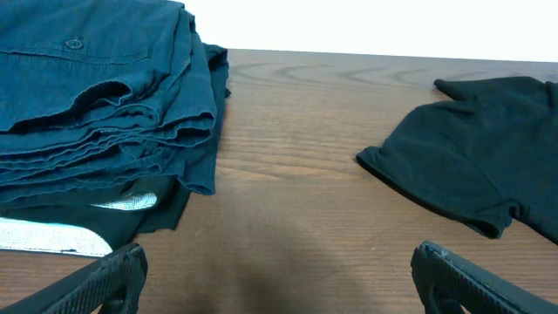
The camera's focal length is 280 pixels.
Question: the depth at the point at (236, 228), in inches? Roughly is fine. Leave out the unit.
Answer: 10

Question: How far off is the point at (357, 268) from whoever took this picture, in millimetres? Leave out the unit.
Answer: 226

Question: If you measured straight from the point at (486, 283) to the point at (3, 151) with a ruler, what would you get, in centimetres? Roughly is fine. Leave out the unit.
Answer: 27

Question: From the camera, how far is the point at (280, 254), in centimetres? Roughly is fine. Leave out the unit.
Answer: 23

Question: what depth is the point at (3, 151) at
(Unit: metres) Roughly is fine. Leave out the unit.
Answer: 0.19

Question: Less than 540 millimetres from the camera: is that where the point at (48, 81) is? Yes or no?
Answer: Yes.

